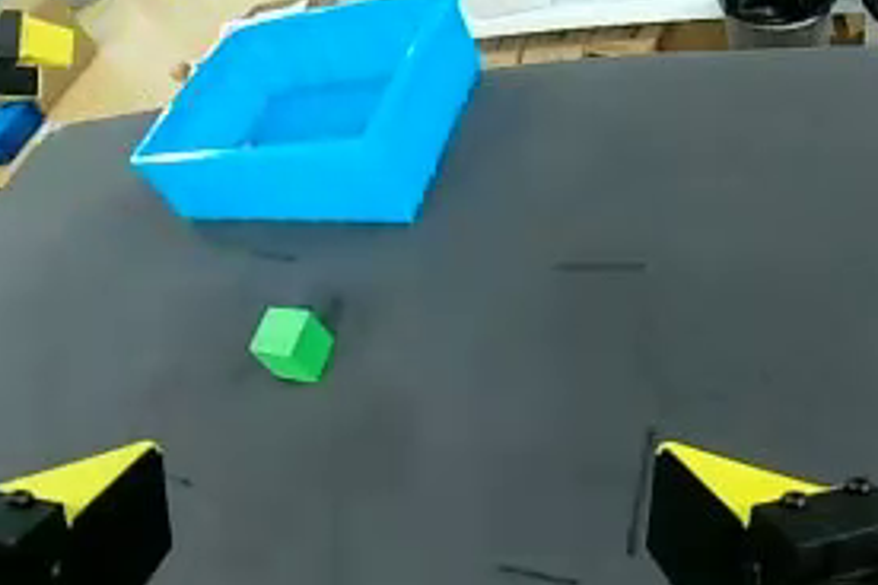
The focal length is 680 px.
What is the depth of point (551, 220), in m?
0.38
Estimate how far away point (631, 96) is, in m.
0.42
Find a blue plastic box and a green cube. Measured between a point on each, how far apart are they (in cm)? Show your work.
Blue plastic box: at (316, 116), depth ≈ 54.3 cm
Green cube: at (294, 344), depth ≈ 34.7 cm
Offset in the image plane ≈ 15.3 cm
Depth offset = 54.3 - 34.7 = 19.6 cm
Straight-line distance = sqrt(offset in the image plane^2 + depth offset^2) = sqrt(15.3^2 + 19.6^2) = 24.9 cm
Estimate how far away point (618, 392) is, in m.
0.29
